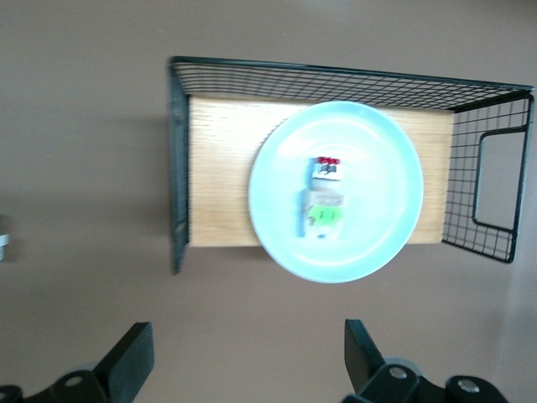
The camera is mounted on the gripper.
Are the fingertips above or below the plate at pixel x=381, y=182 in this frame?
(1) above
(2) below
(2) below

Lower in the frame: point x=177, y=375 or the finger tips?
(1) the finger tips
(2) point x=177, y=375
(2) point x=177, y=375

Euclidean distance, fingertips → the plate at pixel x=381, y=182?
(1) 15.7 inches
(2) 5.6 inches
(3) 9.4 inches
(3) 9.4 inches

